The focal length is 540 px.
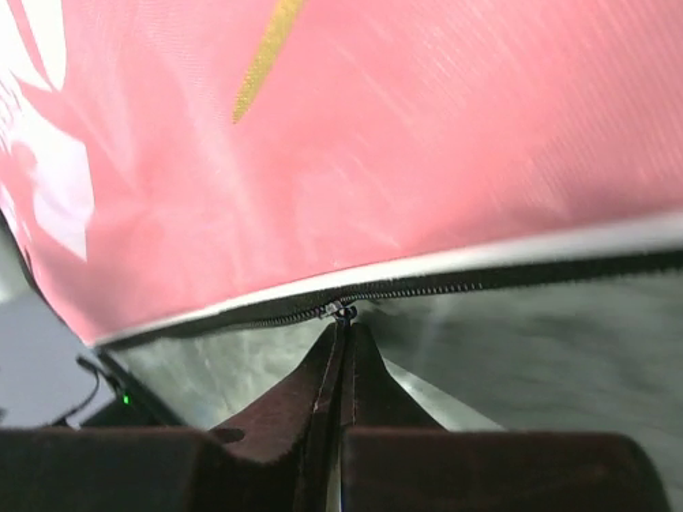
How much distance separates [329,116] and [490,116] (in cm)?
3.5

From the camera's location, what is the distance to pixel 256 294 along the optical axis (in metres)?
0.162

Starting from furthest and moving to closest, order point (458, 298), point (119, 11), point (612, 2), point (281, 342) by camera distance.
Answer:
point (281, 342), point (119, 11), point (458, 298), point (612, 2)

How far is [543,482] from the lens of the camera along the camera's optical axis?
0.101ft

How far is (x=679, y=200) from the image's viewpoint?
6.8 cm

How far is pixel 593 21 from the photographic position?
0.214 ft

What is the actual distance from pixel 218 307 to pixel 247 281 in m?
0.026

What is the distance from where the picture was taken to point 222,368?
0.283 m

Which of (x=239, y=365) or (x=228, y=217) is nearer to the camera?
(x=228, y=217)

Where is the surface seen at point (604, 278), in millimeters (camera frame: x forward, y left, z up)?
(81, -41, -3)

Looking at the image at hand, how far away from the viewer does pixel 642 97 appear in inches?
2.56

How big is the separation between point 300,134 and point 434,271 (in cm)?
4.0

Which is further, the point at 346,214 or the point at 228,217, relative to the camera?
the point at 228,217

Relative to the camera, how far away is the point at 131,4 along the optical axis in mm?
135

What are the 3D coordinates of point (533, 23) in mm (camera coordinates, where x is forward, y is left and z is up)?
(71, -26, 31)

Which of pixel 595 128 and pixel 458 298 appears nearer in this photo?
pixel 595 128

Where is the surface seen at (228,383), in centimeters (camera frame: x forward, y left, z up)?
(29.3, 6.1, -7.0)

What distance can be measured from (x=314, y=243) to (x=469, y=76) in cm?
6.1

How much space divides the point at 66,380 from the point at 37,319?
0.317 ft

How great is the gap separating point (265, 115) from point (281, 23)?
2.2 cm

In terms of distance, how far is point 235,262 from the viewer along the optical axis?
163mm

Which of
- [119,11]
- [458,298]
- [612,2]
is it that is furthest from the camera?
[119,11]

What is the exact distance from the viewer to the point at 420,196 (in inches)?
3.89
